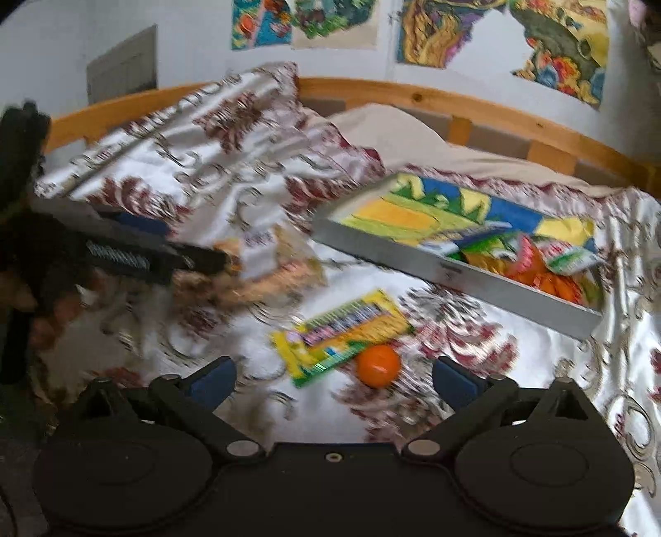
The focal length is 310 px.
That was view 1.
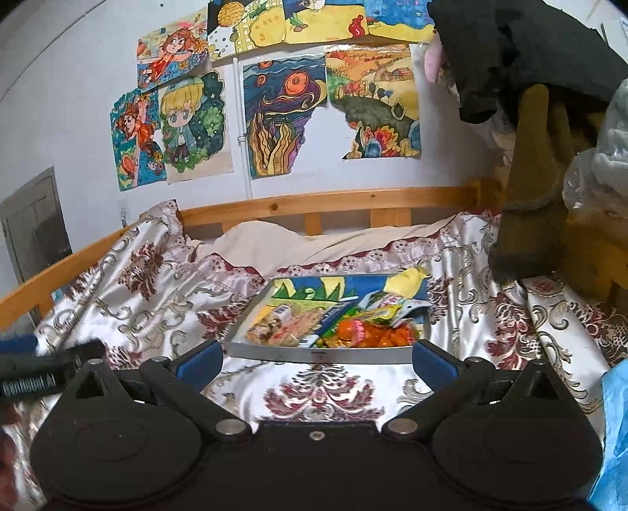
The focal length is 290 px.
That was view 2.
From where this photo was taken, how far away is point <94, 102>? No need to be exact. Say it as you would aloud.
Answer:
seven hundred seventy-nine millimetres
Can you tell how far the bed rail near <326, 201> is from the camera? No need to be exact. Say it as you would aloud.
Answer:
eight hundred twelve millimetres
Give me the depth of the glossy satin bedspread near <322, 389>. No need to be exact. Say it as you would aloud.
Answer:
three hundred ninety-nine millimetres
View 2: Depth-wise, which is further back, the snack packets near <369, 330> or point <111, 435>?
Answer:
the snack packets near <369, 330>
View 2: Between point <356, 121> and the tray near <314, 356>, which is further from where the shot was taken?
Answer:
point <356, 121>
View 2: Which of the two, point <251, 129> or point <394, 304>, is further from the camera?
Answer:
point <251, 129>
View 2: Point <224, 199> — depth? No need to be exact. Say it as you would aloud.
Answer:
nine hundred three millimetres
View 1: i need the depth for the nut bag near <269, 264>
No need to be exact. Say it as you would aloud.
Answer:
two hundred sixty-nine millimetres
